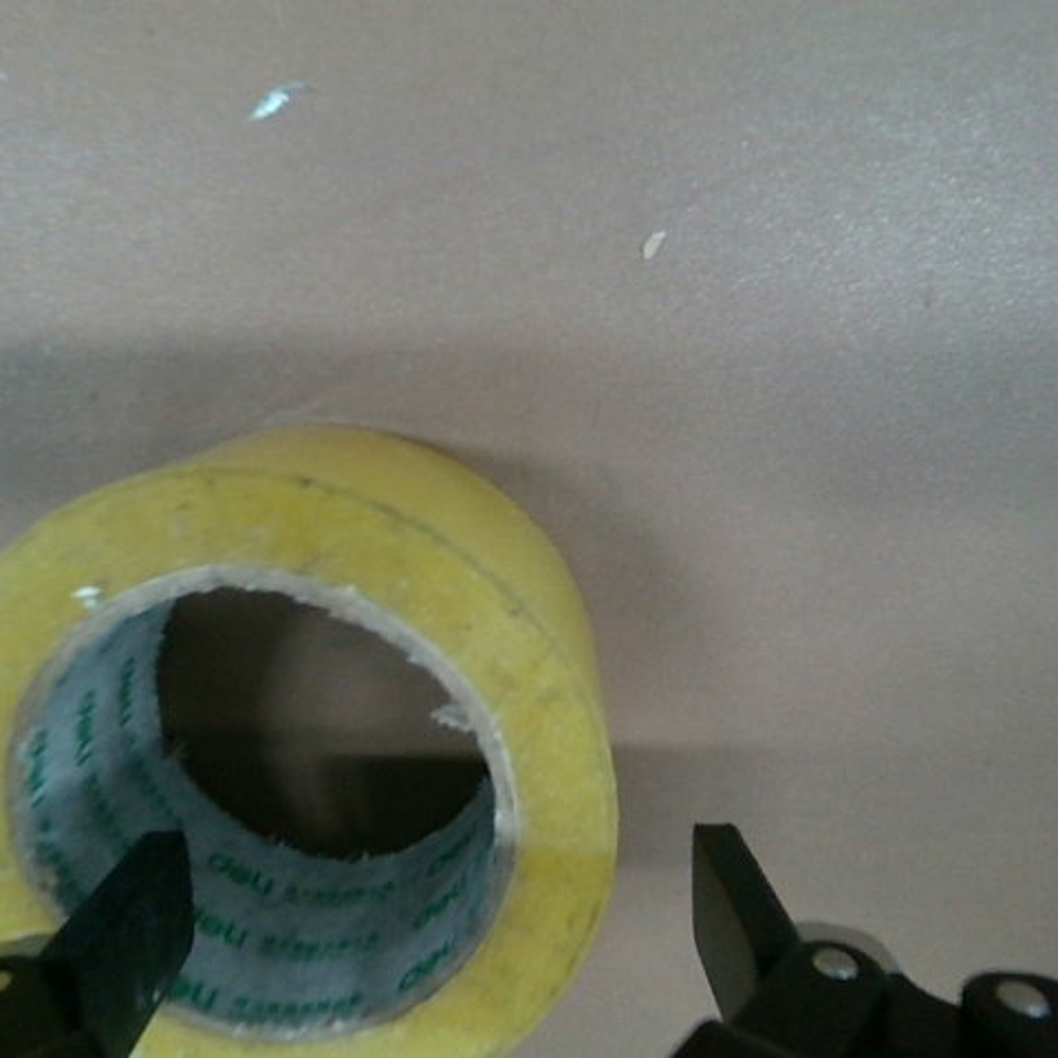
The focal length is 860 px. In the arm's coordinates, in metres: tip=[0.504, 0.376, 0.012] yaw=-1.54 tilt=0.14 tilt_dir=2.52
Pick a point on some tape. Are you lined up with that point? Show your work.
Tape: at (437, 946)
Where the gripper would land: (445, 832)
Error right in the image ≈ 0.002 m
Error up in the image ≈ -0.007 m
Image right, in the arm's axes = (cos(yaw), sin(yaw)) = (cos(-1.54), sin(-1.54)) = (0.031, -1.000)
Image up, in the arm's axes = (-sin(yaw), cos(yaw)) = (1.000, 0.031)
Move = error right * image right + error up * image up = 0.002 * (0.031, -1.000) + (-0.007) * (1.000, 0.031) = (-0.007, -0.002) m
Target = tip + move = (0.504, 0.376) + (-0.007, -0.002) = (0.497, 0.374) m
Length of the move = sqrt((-0.007)^2 + (-0.002)^2) = 0.007 m
Lined up (within 0.02 m)? 0.007 < 0.02, so yes
